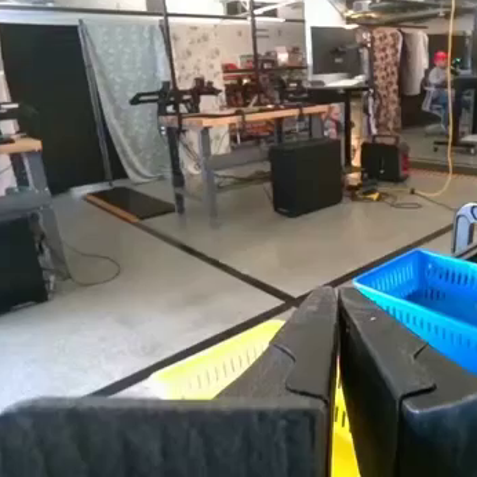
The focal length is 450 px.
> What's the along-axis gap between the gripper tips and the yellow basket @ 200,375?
6.6 inches
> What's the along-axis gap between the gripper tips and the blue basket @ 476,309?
11.8 inches
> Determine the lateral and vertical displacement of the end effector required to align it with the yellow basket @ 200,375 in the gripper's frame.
left 3.2 inches, down 5.9 inches
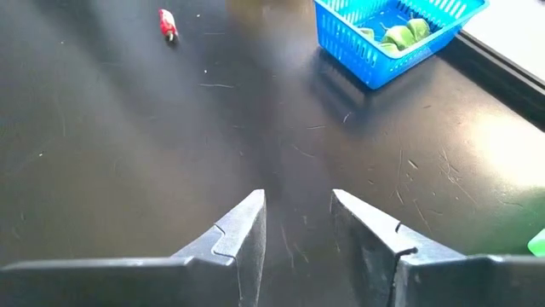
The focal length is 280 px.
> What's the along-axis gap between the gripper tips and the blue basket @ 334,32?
8.2 inches
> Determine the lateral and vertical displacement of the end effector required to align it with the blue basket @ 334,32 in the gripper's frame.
right 1.8 inches, up 2.9 inches
